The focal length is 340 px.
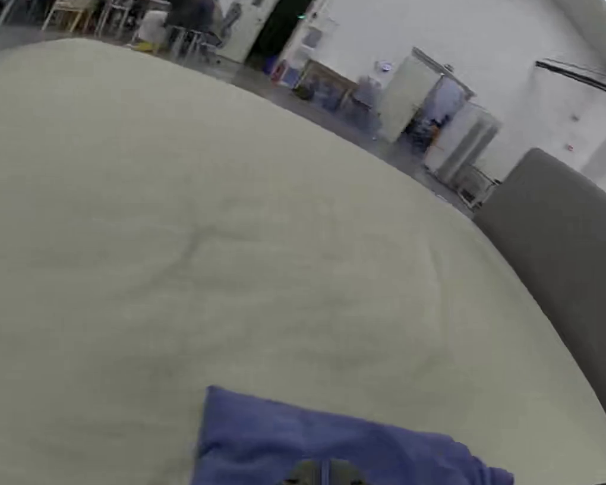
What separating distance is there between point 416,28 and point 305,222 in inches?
294.56

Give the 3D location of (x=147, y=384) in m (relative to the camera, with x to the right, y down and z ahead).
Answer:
(-0.112, 0.094, 0.208)

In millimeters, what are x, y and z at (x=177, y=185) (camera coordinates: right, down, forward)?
(-169, -83, 444)

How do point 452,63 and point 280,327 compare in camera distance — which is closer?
point 280,327

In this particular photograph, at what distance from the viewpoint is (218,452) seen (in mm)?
180

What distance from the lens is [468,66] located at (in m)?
6.394

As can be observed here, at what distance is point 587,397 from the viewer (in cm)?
61.7

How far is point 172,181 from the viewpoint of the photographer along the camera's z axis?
0.447 meters

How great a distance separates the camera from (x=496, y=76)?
21.143 feet

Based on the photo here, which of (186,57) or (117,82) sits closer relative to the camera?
(117,82)

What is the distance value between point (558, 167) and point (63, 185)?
1602 millimetres

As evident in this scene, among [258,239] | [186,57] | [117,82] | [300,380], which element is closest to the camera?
[300,380]

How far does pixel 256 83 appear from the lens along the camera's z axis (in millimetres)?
5434

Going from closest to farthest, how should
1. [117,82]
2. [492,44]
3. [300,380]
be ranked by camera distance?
[300,380] < [117,82] < [492,44]

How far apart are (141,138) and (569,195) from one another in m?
1.412

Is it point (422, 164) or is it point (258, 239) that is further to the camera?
point (422, 164)

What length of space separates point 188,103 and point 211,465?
0.816 meters

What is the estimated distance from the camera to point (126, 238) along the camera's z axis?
12.45 inches

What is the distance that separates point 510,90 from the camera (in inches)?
258.74

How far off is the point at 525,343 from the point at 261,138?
789mm

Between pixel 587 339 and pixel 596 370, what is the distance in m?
0.111

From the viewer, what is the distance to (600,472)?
37.6cm

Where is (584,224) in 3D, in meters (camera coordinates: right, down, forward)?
(1.013, -0.128, 0.957)
